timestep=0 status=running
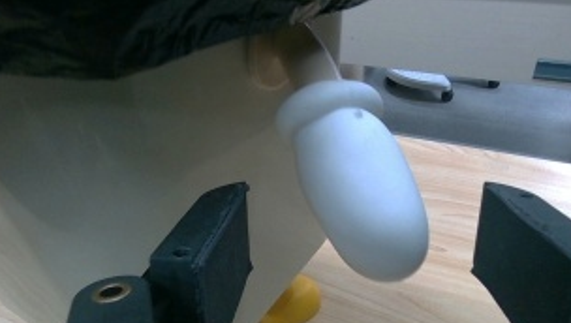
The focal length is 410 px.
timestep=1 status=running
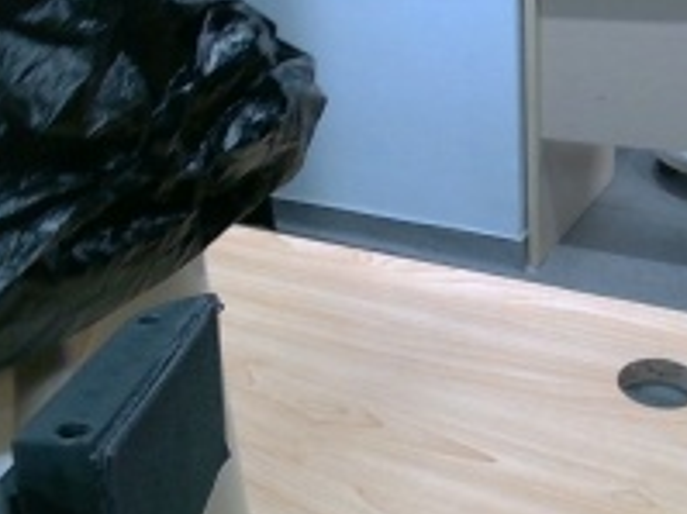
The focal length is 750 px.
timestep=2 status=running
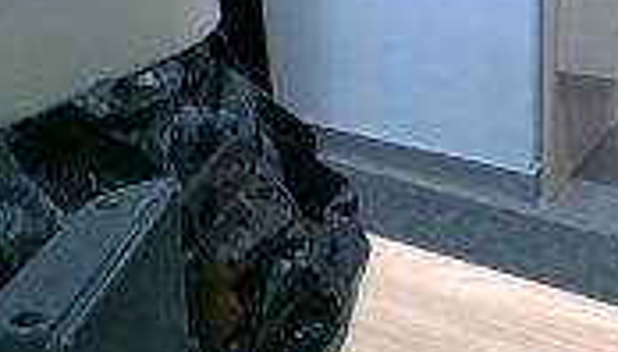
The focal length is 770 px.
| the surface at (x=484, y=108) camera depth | 170 cm. |
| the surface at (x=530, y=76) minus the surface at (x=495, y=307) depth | 106 cm. |
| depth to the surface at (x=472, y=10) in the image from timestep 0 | 126 cm. |
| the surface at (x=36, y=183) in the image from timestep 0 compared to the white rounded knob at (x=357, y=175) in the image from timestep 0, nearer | The white rounded knob at (x=357, y=175) in the image from timestep 0. |
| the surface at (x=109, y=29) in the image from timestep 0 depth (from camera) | 7 cm. |
